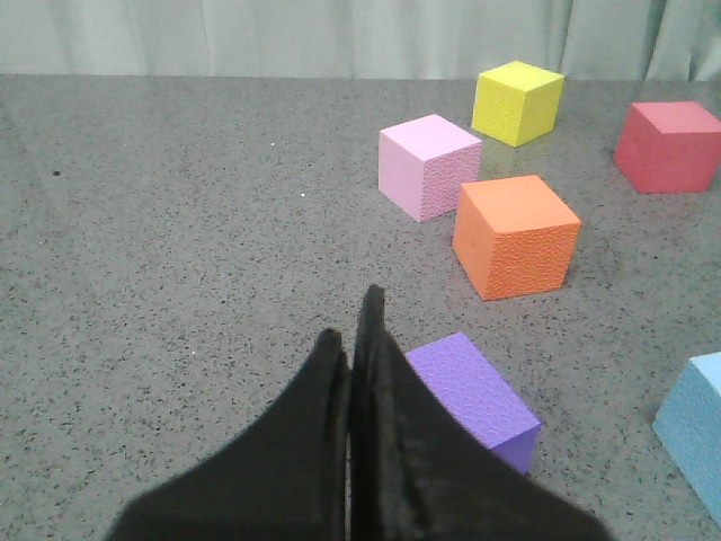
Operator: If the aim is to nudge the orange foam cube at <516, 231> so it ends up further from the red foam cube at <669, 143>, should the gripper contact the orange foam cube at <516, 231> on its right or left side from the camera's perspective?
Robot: right
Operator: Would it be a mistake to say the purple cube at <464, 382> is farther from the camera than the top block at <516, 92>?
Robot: yes
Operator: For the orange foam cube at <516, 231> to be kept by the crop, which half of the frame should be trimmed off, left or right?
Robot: left
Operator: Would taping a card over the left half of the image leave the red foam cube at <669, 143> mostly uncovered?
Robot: yes
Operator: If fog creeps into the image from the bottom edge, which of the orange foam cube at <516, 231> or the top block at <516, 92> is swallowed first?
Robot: the orange foam cube
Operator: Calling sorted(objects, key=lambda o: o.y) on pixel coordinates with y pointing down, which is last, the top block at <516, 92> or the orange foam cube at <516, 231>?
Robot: the orange foam cube
